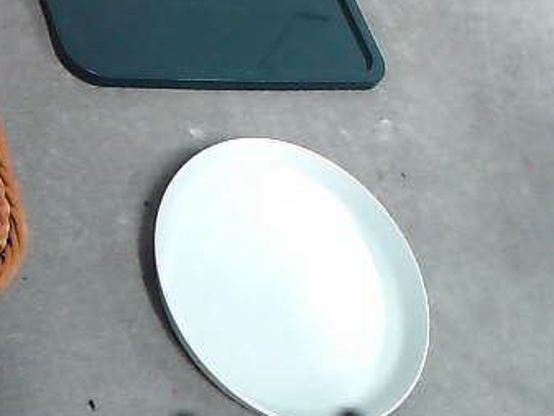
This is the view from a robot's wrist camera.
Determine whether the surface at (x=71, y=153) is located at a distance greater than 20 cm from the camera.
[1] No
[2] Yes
[2]
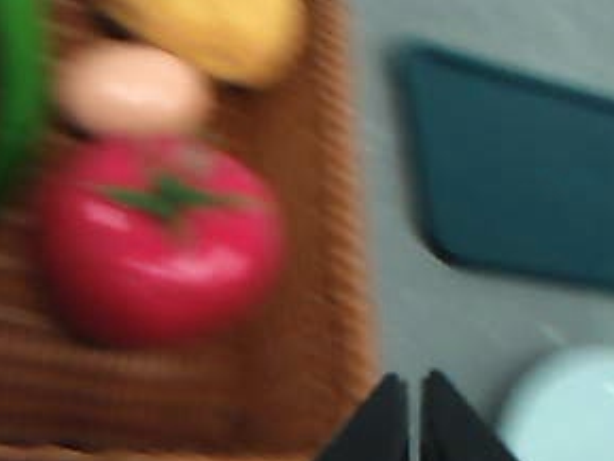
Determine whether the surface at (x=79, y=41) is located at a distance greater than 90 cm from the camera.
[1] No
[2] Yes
[1]
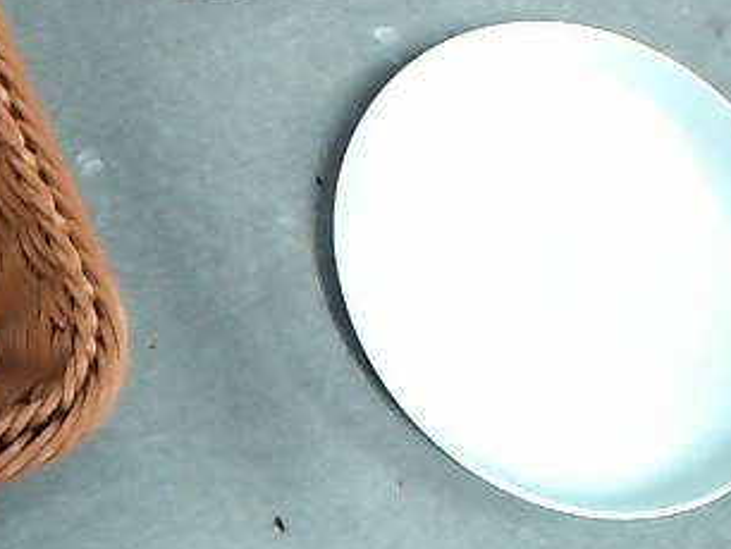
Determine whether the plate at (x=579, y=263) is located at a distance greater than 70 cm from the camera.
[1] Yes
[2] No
[2]
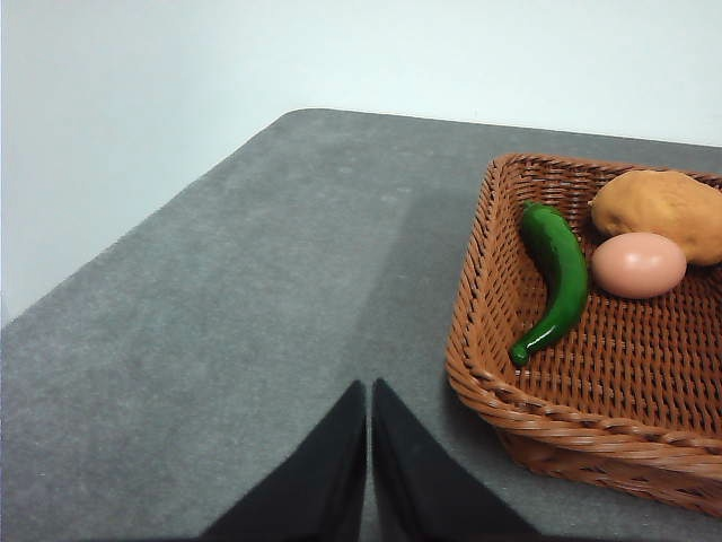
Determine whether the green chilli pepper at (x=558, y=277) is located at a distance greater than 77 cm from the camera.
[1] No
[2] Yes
[1]
